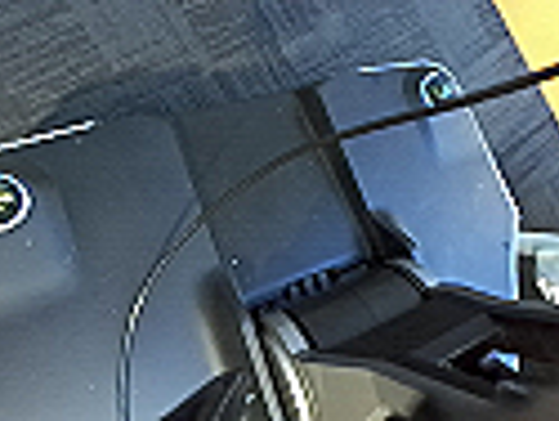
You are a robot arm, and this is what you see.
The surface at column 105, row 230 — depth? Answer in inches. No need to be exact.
The depth is 16 in.
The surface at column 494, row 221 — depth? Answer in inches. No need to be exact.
The depth is 21 in.
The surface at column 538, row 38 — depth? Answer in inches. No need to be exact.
The depth is 42 in.
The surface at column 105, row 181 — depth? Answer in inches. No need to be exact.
The depth is 16 in.
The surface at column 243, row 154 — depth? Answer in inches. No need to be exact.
The depth is 19 in.
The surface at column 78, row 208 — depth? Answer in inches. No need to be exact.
The depth is 15 in.
